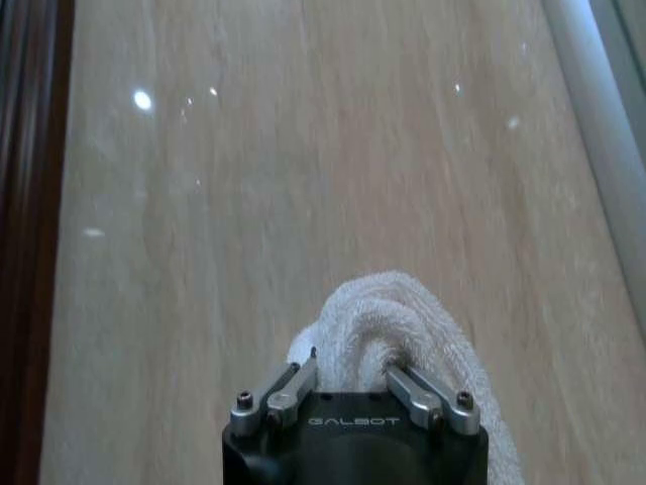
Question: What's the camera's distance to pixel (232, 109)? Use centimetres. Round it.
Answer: The depth is 31 cm.

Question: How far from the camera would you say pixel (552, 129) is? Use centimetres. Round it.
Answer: Estimated at 30 cm.

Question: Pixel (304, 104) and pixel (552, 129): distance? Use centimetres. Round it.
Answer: Approximately 23 cm.

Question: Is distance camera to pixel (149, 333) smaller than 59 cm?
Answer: yes

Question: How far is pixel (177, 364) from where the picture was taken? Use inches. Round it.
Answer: Close to 10 in.

